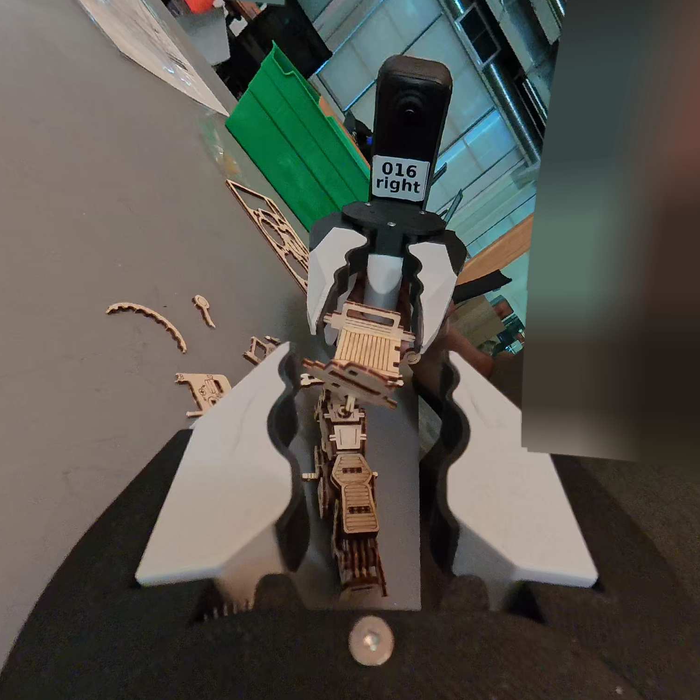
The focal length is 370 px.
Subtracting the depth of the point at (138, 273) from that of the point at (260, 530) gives -134 millimetres.
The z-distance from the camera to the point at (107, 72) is 315 millimetres.
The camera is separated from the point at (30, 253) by 159 millimetres.
